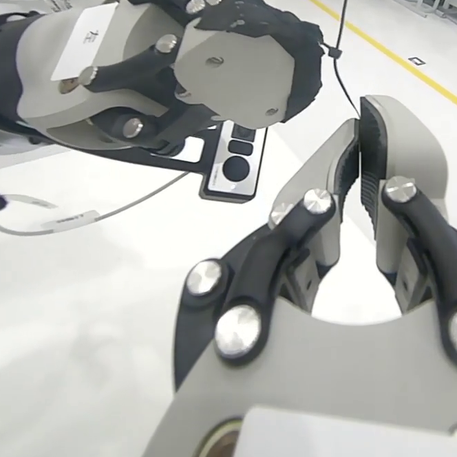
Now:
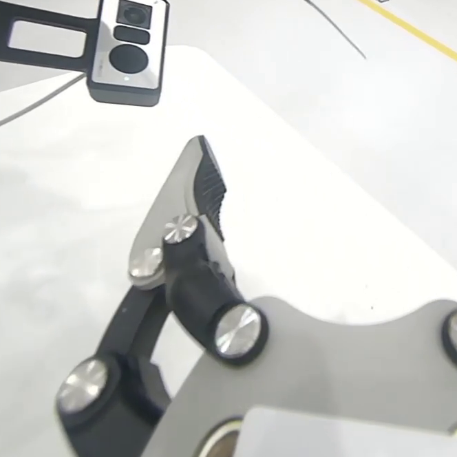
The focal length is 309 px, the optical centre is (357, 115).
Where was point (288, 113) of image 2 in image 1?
hidden
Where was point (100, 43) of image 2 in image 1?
[217, 155]
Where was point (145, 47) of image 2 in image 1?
[249, 158]
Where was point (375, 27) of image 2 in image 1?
[411, 89]
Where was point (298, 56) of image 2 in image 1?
[335, 111]
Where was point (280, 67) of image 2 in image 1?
[317, 121]
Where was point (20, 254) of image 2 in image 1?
[87, 309]
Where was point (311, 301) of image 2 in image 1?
hidden
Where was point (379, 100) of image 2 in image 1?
hidden
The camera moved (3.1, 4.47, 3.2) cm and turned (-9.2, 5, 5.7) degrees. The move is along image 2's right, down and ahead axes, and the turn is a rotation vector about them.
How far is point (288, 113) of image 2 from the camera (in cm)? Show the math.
Same point in image 1: hidden, so can't triangulate
Depth ≈ 145.7 cm
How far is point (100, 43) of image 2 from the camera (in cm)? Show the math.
Same point in image 1: (217, 155)
Lens distortion: small
Corrected for the turn = (217, 155) rotated by (9.2, -5, -5.7) degrees = (187, 121)
Parallax in x = 187 − 100 = 87 px
Pixels from centre = 187 − 357 = -170 px
Depth = (focal length × move right − pixels from centre × move ahead) ÷ parallax = (309 × 3.1 − (-170) × 3.2) ÷ 87 = (957.9 − (-544)) ÷ 87 = 1501.9 ÷ 87 = 17.3 cm
